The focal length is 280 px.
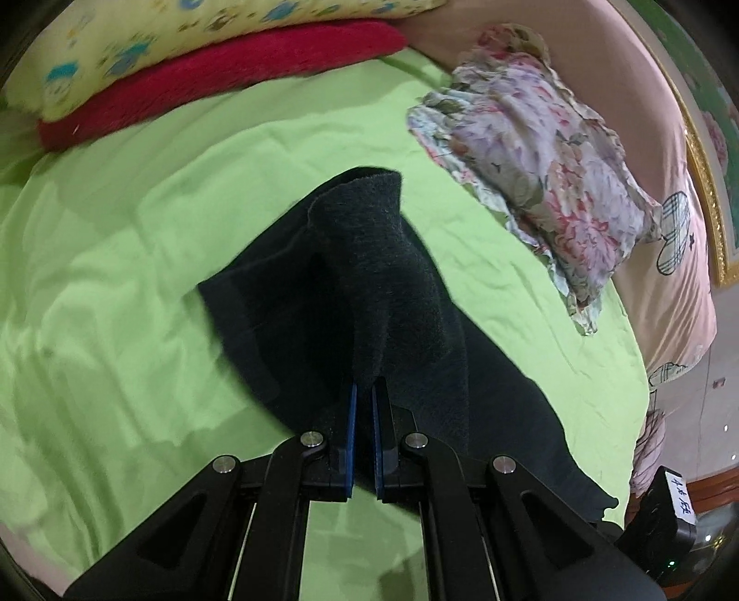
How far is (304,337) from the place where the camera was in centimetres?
14.1

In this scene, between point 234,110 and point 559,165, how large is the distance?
0.387 meters

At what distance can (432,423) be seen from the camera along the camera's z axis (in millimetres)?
157

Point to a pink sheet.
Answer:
(669,277)

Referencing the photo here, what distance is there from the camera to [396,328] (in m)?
0.118

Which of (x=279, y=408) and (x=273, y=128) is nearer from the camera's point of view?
(x=279, y=408)

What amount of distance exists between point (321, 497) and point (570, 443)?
16.19 inches

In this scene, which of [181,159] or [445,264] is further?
[445,264]

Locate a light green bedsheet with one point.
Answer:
(115,277)

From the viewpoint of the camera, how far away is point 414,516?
0.165m

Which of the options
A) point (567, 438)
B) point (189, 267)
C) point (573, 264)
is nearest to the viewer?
point (189, 267)

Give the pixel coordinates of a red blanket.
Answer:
[221,78]

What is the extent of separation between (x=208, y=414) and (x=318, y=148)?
21.0 cm

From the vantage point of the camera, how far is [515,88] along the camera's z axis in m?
0.254

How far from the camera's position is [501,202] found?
32.1cm

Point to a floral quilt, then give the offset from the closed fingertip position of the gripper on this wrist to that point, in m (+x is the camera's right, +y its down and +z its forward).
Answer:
[545, 184], offset (0.236, -0.199, 0.157)

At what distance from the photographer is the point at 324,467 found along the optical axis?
6.7cm

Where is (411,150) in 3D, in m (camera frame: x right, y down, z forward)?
(0.051, -0.174, 0.270)

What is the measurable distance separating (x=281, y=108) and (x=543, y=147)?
31.6 centimetres

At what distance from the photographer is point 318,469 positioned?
0.067 meters

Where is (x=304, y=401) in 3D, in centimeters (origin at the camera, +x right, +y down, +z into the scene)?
(-3.2, 4.8, 14.3)

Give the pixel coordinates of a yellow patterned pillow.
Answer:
[184, 41]
